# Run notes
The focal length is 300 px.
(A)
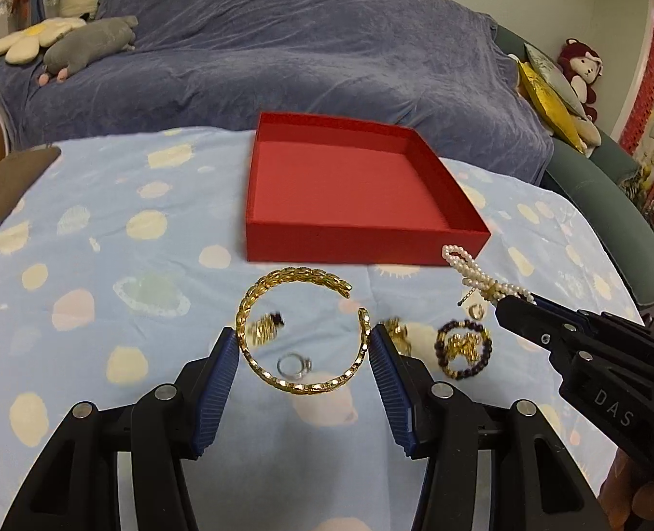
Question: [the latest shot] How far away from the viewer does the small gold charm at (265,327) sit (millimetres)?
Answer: 222

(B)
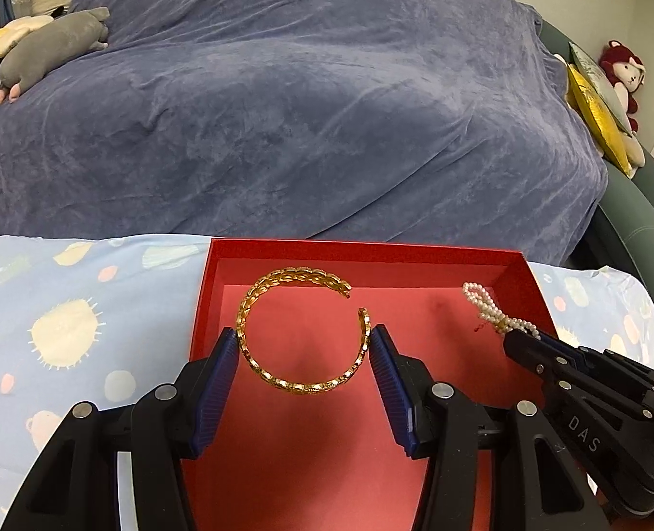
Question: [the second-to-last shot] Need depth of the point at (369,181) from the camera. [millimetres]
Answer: 385

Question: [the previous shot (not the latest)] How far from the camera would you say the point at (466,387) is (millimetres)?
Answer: 218

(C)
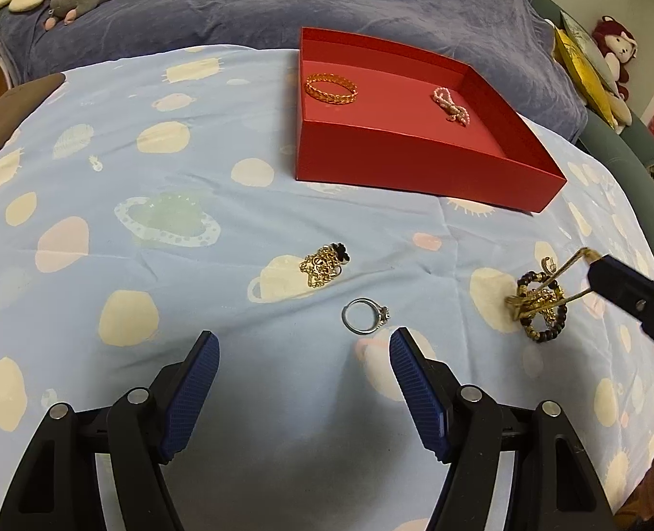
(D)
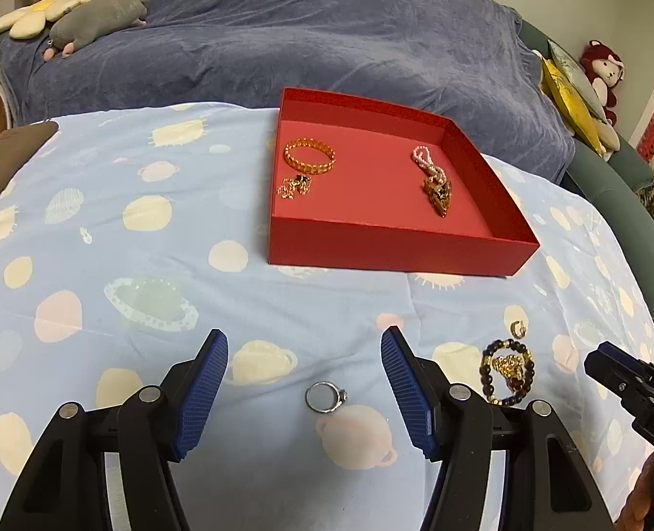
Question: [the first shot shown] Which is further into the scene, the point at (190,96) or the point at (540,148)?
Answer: point at (540,148)

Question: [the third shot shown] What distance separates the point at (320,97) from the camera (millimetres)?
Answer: 261

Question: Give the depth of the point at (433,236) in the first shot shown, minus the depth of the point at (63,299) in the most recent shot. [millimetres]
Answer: 110

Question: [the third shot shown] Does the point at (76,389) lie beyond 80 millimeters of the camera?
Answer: yes

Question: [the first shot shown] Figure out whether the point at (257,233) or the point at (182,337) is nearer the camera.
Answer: point at (182,337)

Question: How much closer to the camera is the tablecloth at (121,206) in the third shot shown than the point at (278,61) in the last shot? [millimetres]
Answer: 492

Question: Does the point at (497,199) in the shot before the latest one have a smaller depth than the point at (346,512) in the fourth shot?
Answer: no

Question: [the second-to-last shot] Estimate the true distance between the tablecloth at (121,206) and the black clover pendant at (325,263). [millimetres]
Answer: 137

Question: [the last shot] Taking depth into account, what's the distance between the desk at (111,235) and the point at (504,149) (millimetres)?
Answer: 1089

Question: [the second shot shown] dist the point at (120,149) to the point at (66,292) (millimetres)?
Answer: 516

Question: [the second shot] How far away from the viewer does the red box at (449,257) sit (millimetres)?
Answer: 211

